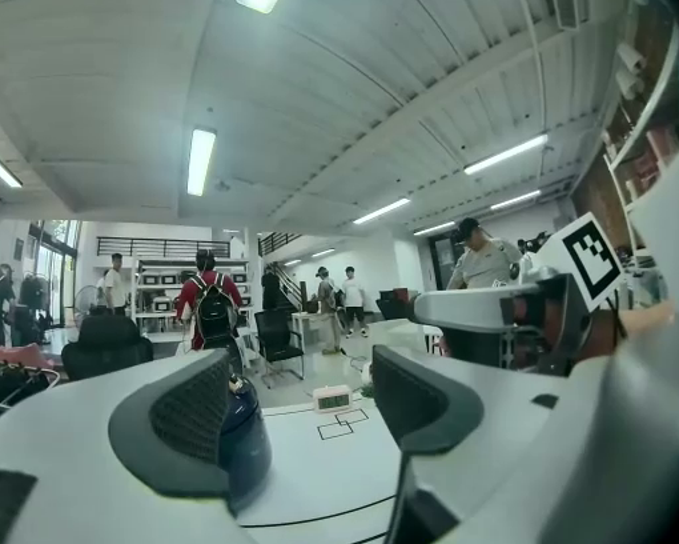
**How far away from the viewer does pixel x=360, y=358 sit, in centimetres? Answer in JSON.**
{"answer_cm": 324.3}

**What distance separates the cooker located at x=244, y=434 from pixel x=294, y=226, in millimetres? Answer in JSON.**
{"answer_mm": 4499}

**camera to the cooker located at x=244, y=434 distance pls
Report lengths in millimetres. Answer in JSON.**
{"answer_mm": 286}

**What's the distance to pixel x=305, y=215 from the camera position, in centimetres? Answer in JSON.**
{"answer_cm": 424.7}

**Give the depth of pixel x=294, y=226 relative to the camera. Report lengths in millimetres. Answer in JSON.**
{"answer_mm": 4484}

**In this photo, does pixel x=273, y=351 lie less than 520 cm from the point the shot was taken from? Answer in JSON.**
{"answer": true}

